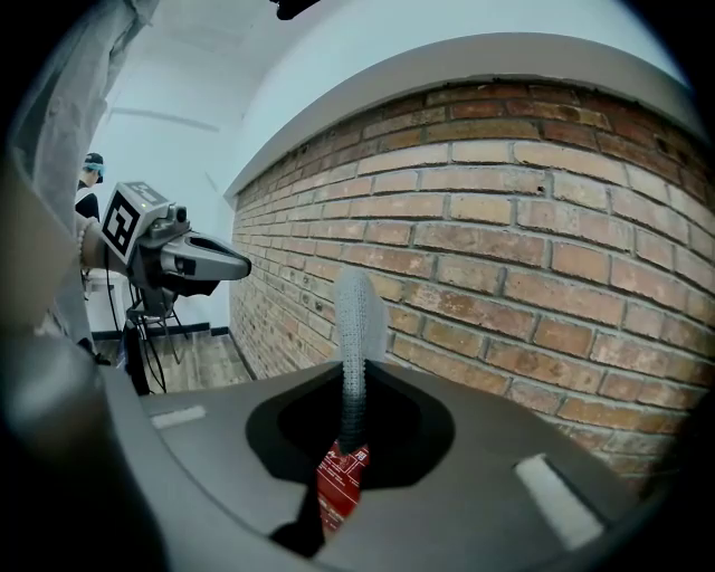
Q1. what is distance of the cloth at 354,331 to the camera
Answer in mm.
A1. 99 millimetres.

Q2. Do you think the spot at pixel 451,365 or the spot at pixel 299,280 is closer to the camera?
A2. The spot at pixel 451,365.

Q3. Could you figure out which of the spot at pixel 237,175 and the spot at pixel 511,320 is farther away?
A3. The spot at pixel 237,175.

Q4. I'm trying to figure out how much farther back the spot at pixel 234,191 is than the spot at pixel 350,307. Any idea in mm?
A4. 1093 millimetres.

Q5. depth of the spot at pixel 296,381
Answer in mm.
A5. 71 millimetres.

